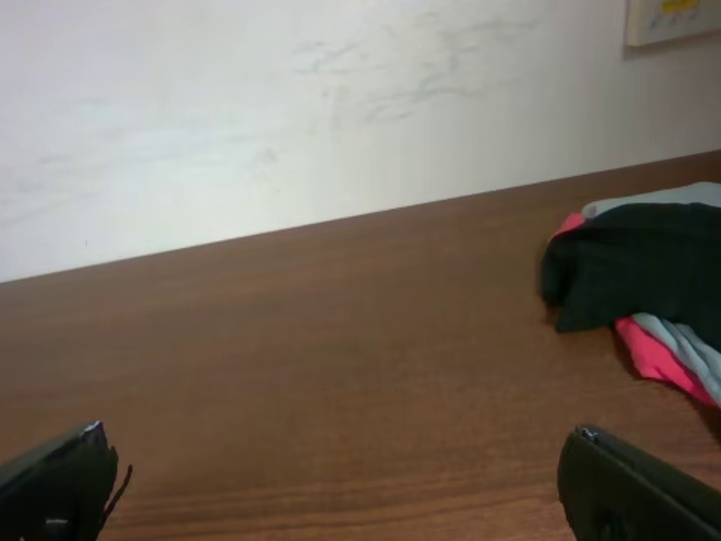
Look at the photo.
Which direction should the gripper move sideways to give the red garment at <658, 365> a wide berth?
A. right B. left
B

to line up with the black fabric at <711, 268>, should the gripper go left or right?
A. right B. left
A

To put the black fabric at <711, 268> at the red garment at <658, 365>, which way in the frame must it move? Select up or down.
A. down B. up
A

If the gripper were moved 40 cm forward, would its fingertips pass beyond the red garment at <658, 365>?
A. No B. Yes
B

